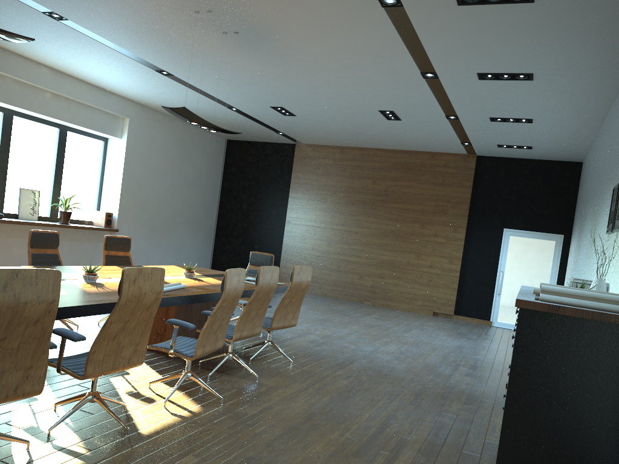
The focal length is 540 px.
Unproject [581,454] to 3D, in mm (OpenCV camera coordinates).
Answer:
(1746, 1269, 3433)

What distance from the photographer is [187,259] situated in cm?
1359

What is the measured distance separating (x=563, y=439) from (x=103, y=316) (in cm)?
584

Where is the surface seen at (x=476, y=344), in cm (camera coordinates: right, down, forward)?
(283, 148, 910)

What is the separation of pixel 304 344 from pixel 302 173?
710 centimetres

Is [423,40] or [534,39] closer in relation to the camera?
[534,39]

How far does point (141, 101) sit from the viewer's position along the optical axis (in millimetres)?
10987

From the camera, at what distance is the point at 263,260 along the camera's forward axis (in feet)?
25.4

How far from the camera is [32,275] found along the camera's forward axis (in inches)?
106

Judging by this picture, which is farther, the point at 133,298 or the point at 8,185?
the point at 8,185

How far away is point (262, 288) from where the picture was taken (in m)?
5.06

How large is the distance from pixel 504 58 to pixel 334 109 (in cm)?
388

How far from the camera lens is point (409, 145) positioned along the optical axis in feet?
38.8

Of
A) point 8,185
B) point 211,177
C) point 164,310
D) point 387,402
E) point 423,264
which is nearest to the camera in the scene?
point 387,402

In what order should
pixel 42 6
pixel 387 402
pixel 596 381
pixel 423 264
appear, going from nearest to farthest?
1. pixel 596 381
2. pixel 387 402
3. pixel 42 6
4. pixel 423 264

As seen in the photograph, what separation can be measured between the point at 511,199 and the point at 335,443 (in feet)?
30.3

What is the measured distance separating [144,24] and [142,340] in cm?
440

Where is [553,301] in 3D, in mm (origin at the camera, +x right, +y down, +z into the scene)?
(1638, 303, 3596)

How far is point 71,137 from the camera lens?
34.1 ft

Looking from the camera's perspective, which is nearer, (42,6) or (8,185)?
(42,6)

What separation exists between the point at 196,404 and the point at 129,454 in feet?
3.47

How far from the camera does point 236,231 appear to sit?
46.9ft

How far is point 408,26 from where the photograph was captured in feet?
18.0
